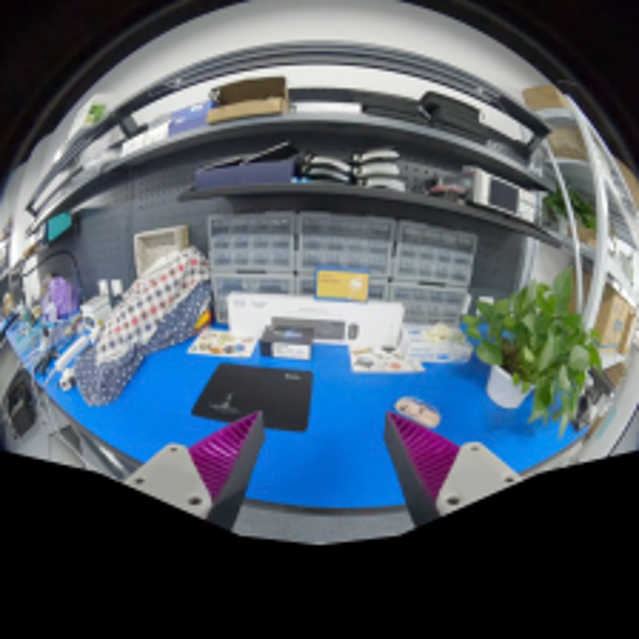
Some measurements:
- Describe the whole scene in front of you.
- You are facing a bright blue work surface with a black mat, several boxes, a patterned cloth on the left and a green plant in a white pot on the right. Behind it are clear storage drawers against a dark pegboard, with shelves of boxes and equipment above. Your two gripper fingers, with purple inner faces, show at the bottom of the view.
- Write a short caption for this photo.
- A gripper reaches toward a blue desk set with boxes, a black mat and a leafy potted plant, beneath cluttered shelves.
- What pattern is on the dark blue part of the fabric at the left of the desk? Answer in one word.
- Dots
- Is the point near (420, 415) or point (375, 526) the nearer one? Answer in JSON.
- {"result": "point near (420, 415)"}
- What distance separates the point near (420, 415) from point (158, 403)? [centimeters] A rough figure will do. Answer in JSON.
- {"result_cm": 61}
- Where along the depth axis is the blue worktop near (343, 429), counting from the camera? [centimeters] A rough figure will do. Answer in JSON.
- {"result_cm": 47}
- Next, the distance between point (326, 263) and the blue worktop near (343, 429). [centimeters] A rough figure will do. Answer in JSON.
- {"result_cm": 47}
